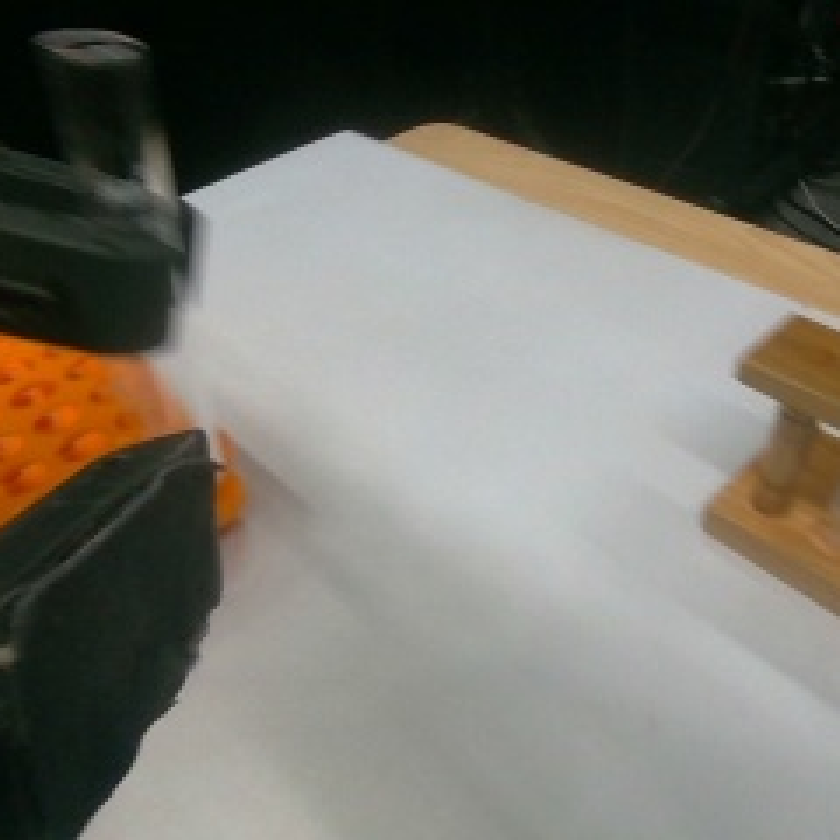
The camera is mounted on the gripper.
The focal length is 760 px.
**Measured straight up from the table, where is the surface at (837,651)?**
Its height is 0.000 meters.

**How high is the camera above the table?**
It's 0.233 meters up.

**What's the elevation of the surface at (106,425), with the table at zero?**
Its height is 0.048 meters.

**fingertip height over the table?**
The drop is 0.153 meters.

